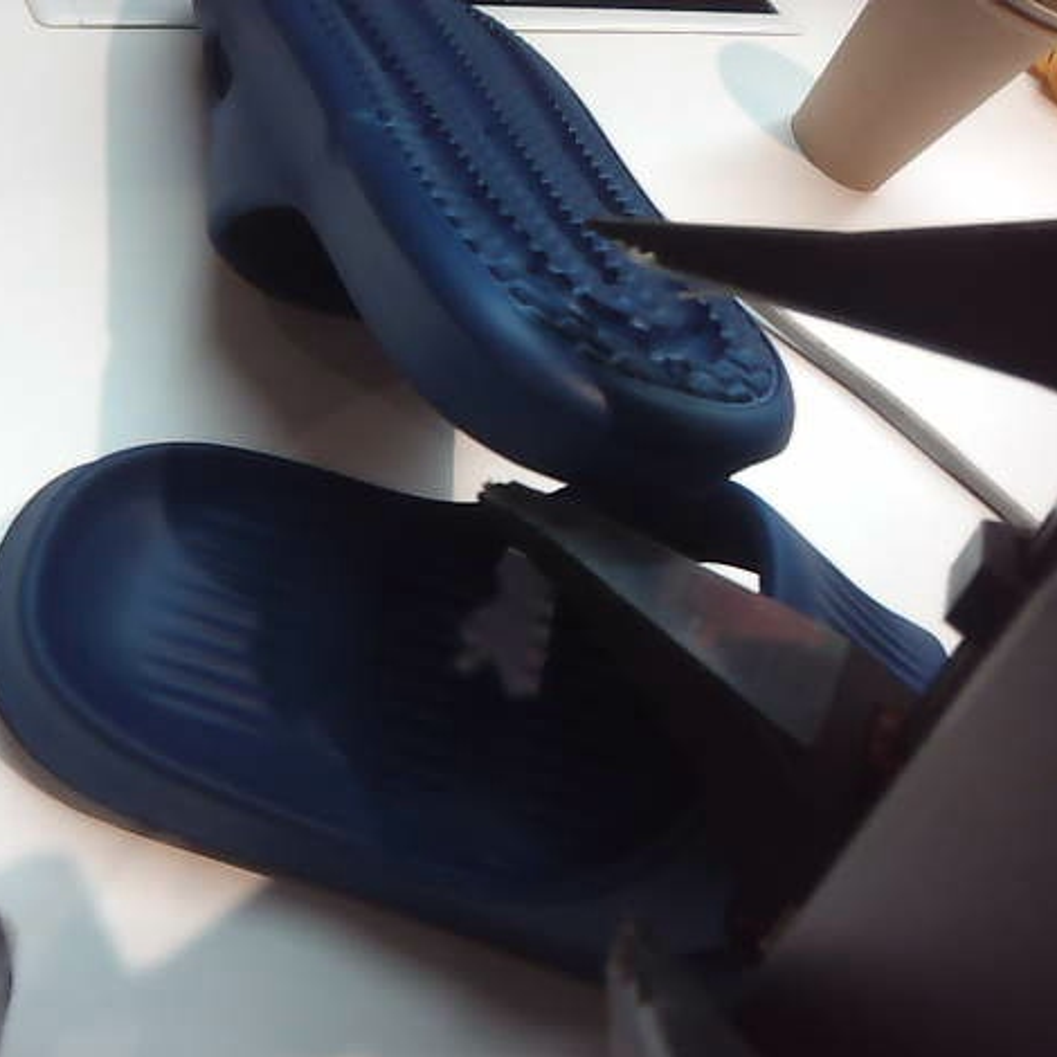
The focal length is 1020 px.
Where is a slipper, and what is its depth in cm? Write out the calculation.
Location: (304, 673)
Edges: (317, 882), (438, 502)
Size in the image = sqrt((438 - 317)**2 + (882 - 502)**2) = 399 px
True size ~ 9.7 cm
Depth = focal length * true size / size in the image = 1020 * 9.7 / 399 = 24.8 cm
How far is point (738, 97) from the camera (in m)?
0.47
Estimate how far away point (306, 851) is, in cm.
21.2
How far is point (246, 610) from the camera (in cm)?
23.1
